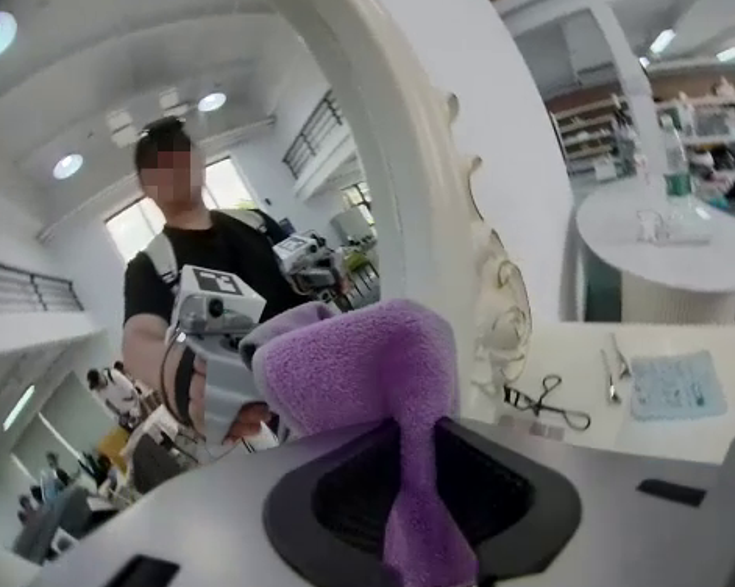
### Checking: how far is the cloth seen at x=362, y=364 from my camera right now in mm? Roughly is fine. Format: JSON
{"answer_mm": 103}

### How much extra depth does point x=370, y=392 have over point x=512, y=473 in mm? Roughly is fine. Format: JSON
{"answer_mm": 52}

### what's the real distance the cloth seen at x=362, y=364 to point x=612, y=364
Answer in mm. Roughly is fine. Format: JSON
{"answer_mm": 296}

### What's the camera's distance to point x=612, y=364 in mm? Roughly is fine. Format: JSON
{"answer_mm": 176}

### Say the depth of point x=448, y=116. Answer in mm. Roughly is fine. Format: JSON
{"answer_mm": 166}

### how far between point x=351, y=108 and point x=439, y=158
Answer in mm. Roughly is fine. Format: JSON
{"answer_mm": 81}

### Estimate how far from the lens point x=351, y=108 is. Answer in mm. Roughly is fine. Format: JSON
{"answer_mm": 163}

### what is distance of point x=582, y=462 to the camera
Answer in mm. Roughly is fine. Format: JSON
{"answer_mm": 42}

